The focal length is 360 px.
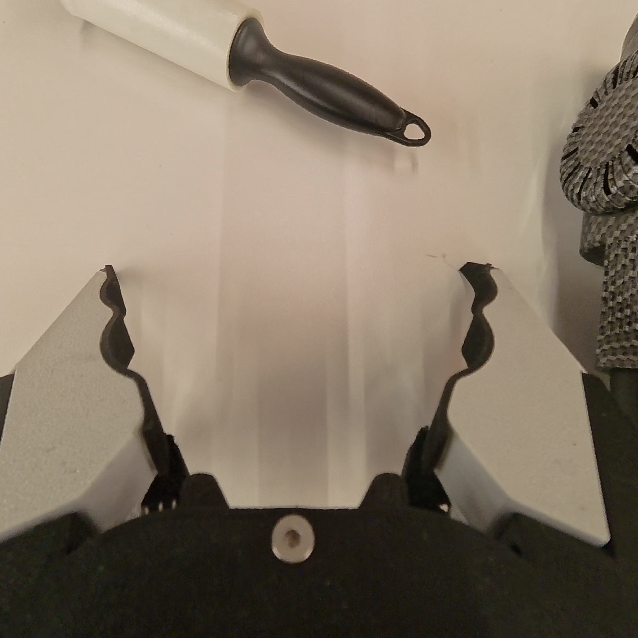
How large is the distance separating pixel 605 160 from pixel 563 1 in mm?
103

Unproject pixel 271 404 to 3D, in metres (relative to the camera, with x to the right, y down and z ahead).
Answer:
(-0.019, 0.031, 0.139)

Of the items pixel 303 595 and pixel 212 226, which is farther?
pixel 212 226

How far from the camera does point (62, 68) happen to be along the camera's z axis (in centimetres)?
14.5

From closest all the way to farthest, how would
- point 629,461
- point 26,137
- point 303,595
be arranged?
point 303,595, point 629,461, point 26,137

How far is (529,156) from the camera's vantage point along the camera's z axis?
152 mm

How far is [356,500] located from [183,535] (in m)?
0.099

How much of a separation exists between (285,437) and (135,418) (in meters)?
0.076

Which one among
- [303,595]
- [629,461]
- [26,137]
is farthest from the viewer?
[26,137]

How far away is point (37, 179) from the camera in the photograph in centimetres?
14.1

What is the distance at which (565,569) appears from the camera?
5.6cm

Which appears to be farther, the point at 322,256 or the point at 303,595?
the point at 322,256

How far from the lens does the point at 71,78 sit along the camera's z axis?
145mm

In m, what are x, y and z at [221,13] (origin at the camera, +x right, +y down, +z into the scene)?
(-0.036, -0.111, 0.120)

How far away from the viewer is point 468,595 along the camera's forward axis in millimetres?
49

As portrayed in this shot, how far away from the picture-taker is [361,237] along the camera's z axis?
146 mm

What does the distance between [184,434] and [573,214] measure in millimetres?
176

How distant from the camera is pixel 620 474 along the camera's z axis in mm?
67

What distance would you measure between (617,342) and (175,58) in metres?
0.185

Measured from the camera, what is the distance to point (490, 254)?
148 millimetres

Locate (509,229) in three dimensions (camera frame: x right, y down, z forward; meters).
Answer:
(0.076, -0.037, 0.149)

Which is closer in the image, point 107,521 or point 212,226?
point 107,521

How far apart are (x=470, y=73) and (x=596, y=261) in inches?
3.71
